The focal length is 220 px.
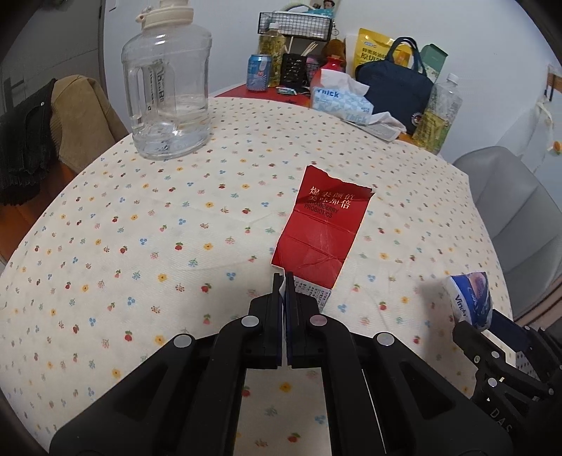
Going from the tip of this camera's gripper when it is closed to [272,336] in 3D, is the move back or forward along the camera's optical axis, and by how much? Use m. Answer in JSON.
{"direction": "back", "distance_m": 0.057}

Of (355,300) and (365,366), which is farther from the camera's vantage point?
(355,300)

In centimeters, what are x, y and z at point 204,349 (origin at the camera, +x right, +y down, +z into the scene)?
(-2.9, 4.8, 6.9)

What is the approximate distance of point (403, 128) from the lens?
1.604ft

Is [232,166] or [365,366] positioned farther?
[232,166]

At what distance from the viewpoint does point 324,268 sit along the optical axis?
0.134 meters

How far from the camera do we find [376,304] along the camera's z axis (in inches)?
6.20

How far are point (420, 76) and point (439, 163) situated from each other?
0.841ft

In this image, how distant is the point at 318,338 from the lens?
7.2 cm

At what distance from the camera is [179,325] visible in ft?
0.416

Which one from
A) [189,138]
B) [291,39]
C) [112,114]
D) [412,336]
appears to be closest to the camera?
[412,336]

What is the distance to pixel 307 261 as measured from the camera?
13.8 cm

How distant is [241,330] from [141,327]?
10.3 cm

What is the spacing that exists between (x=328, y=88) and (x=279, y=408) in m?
0.539

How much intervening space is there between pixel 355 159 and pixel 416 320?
0.821 ft

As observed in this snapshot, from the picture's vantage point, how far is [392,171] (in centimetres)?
31.5

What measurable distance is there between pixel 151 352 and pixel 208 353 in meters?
0.082

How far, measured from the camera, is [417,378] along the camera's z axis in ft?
0.147

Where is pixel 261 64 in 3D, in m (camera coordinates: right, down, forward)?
(-0.052, -0.434, 0.467)

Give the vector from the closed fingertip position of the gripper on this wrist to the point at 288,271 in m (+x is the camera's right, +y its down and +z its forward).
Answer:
(0.005, -0.005, 0.008)

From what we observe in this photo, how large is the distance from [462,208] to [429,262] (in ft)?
0.673

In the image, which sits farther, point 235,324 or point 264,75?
point 264,75

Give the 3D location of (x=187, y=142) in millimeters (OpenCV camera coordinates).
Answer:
(-124, -109, 255)

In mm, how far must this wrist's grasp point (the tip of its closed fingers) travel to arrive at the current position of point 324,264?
30

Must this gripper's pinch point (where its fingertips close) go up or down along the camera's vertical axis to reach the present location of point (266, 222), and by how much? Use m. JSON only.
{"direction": "up", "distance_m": 0.037}

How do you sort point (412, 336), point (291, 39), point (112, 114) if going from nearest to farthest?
point (412, 336) → point (112, 114) → point (291, 39)

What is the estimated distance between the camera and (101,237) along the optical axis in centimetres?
15.9
